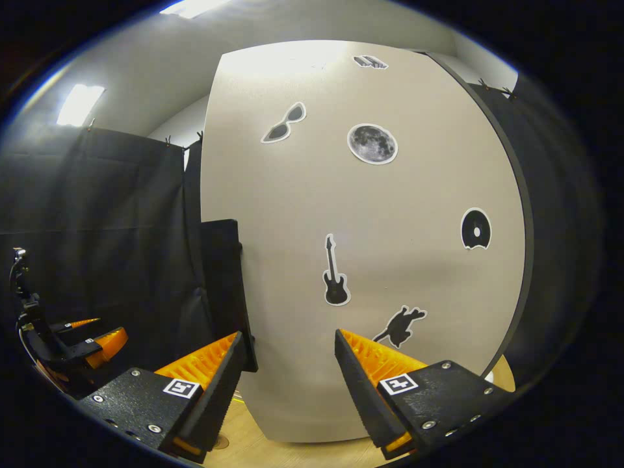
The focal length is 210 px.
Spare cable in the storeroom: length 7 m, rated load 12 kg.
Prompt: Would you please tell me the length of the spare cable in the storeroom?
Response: The spare cable in the storeroom is 7 m long.

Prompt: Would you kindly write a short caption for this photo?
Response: A gripper with black and orange fingers faces a pale panel decorated with black-and-white stickers.

Prompt: Which is at less depth: point (164, 328) or point (250, 208)? Reply in plain English.
Response: Point (250, 208), I think.

Prompt: Estimate the camera's range to the point located at (363, 247). Answer in meters. Reply in plain English.
Response: Its depth is about 0.213 m.

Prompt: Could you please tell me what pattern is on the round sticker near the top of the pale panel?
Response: A cratered grey moon

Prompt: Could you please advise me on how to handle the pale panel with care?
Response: Please touch it gently and avoid scraping the stickers, so that their edges don't peel.

